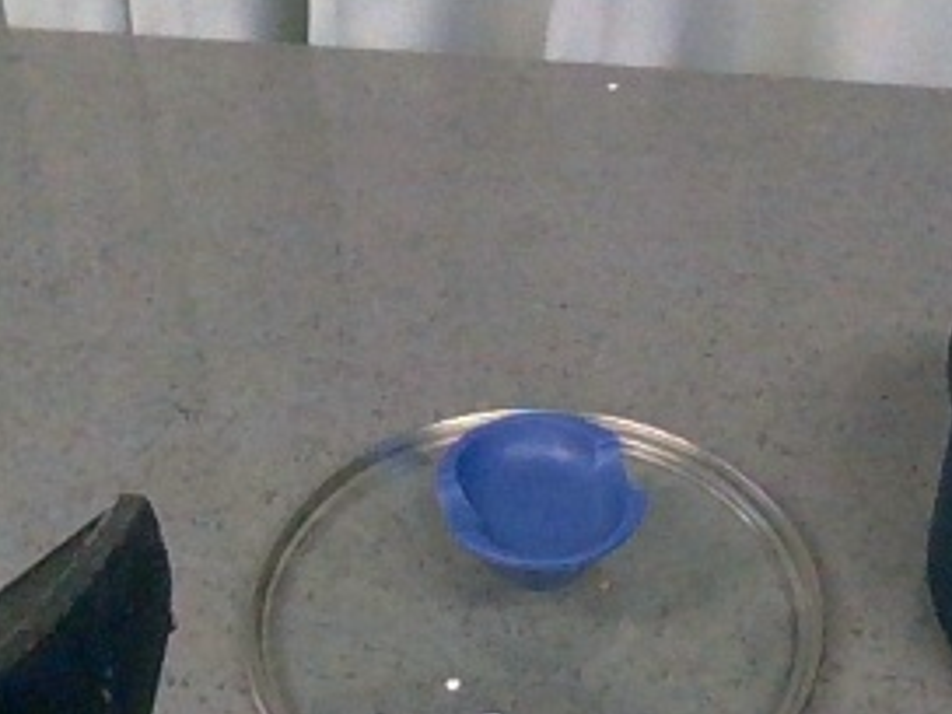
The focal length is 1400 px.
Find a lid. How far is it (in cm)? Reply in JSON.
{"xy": [484, 705], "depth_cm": 38.8}
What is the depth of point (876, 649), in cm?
40.9
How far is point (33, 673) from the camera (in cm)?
8.0
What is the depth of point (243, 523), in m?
0.451
